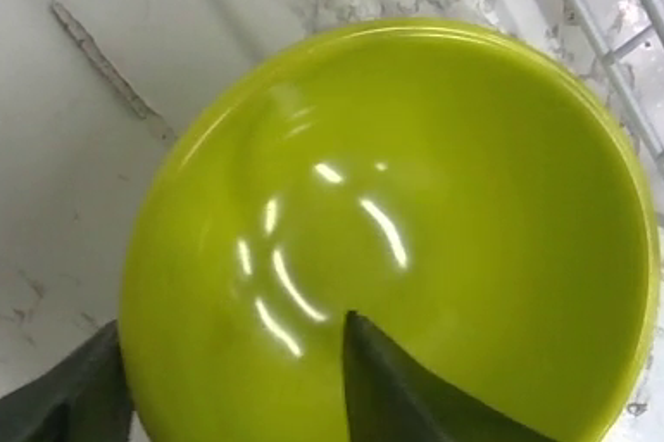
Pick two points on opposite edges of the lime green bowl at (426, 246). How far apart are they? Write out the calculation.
True span ≈ 10.8 cm
Opposite edges: (133, 399), (636, 155)
Span in pixels = √((636 − 133)² + (399 − 155)²) = 559 px
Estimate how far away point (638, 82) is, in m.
0.193
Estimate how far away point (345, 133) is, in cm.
15.9
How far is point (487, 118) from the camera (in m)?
0.144
